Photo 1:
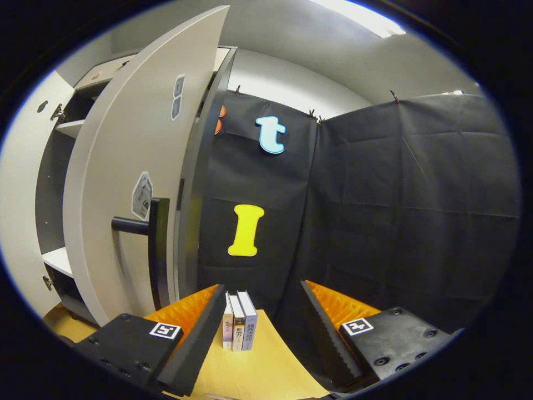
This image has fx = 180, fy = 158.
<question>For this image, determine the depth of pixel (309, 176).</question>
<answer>Looks like 47.0 in.</answer>
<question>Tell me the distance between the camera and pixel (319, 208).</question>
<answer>It's 42.4 in away.</answer>
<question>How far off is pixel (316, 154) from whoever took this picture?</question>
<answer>The camera is 46.2 in from pixel (316, 154).</answer>
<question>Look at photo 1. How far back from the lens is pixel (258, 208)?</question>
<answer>I'd say 40.5 in.</answer>
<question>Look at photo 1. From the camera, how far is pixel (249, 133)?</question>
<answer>Roughly 38.2 in.</answer>
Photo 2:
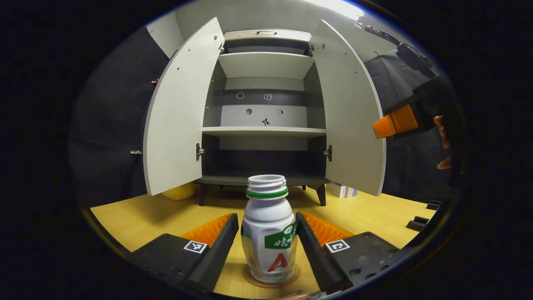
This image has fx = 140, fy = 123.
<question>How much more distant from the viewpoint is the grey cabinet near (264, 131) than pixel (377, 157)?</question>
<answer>by 10.0 in</answer>
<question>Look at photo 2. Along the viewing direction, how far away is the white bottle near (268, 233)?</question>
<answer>It's about 3.7 in away.</answer>
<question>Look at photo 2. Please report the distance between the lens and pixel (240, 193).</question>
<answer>25.4 in or so.</answer>
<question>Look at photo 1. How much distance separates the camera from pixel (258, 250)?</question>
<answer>Maybe 41.3 in.</answer>
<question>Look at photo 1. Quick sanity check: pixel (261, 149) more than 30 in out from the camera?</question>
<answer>Yes.</answer>
